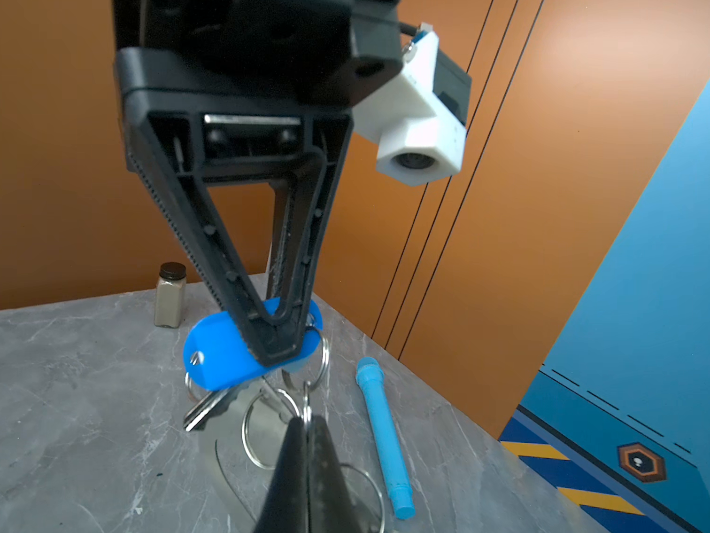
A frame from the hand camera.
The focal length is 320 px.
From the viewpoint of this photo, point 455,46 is fifty-seven centimetres away.
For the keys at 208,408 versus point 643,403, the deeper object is point 643,403.
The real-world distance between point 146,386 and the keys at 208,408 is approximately forty-three centimetres.
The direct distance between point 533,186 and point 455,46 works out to twenty-seven centimetres.
